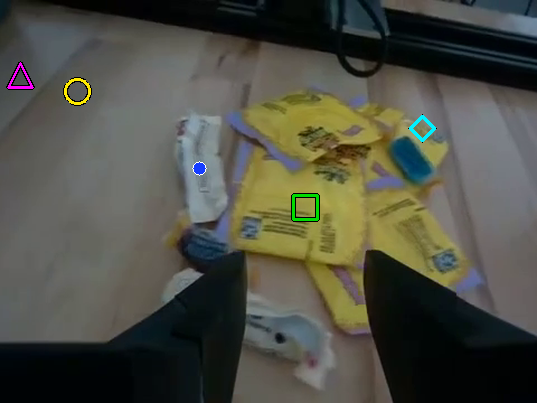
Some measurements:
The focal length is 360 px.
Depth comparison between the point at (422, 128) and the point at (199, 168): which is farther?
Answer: the point at (422, 128)
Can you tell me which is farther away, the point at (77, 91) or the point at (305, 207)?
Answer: the point at (77, 91)
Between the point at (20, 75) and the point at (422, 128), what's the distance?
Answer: 28 centimetres
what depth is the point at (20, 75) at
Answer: 25 centimetres
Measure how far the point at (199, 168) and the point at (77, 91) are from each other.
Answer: 12 centimetres
